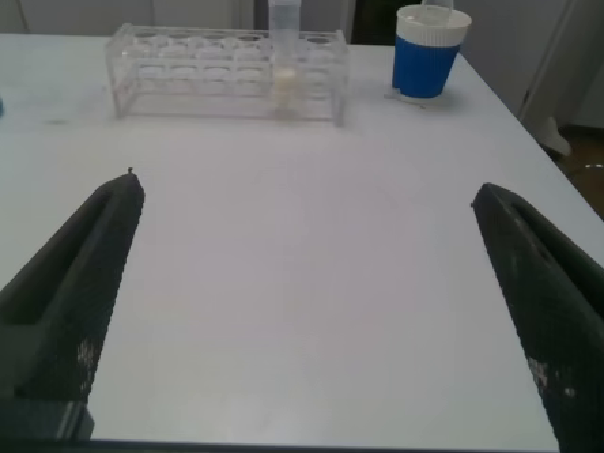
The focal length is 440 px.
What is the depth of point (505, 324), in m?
0.275
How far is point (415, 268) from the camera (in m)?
0.309
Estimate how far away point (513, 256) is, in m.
0.102
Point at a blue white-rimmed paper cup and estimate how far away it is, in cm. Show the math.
Location: (427, 44)
Edge pixels: (395, 50), (454, 56)
Apparent size = sqrt((454 - 395)**2 + (56 - 50)**2) = 59 px
Actual size ~ 6.2 cm
Distance from the camera = focal length * actual size / apparent size = 440 * 6.2 / 59 = 46.2 cm
